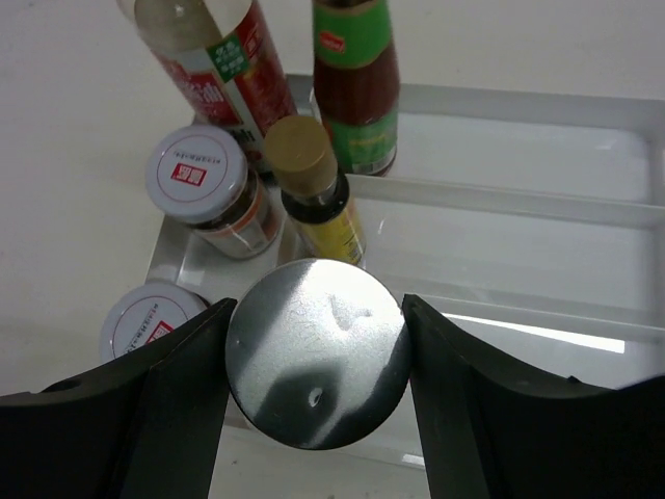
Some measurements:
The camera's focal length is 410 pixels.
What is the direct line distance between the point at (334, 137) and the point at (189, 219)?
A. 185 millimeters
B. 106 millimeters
B
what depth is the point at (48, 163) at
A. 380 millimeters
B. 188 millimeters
A
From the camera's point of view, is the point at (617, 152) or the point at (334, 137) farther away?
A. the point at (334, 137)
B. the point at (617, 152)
B
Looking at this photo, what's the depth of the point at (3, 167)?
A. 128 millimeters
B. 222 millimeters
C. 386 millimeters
C
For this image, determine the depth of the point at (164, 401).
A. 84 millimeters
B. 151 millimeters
A
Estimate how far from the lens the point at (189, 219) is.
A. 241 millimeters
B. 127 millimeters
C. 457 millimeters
A
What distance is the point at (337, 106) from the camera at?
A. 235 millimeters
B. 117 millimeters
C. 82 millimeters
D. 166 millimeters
A
